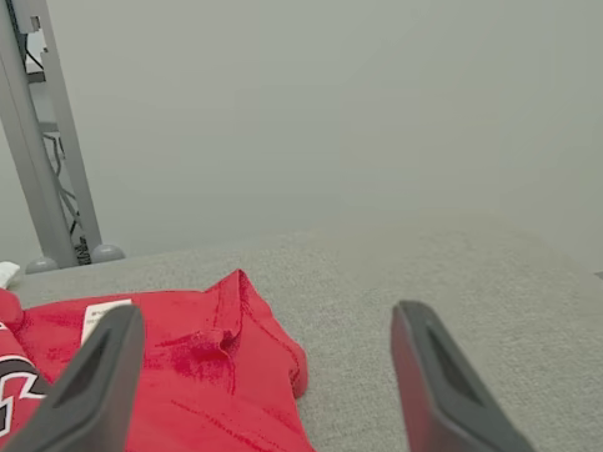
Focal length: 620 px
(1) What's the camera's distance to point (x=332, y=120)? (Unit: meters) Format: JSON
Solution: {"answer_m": 0.722}
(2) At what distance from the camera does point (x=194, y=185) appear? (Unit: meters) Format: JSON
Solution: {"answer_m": 0.715}
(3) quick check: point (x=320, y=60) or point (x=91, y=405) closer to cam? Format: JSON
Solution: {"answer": "point (x=91, y=405)"}
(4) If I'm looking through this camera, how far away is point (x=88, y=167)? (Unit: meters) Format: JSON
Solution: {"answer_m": 0.680}
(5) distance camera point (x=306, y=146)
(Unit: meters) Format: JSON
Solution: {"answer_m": 0.728}
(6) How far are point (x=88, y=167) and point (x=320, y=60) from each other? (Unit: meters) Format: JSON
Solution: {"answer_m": 0.282}
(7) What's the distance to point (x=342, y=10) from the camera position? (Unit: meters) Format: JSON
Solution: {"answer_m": 0.671}
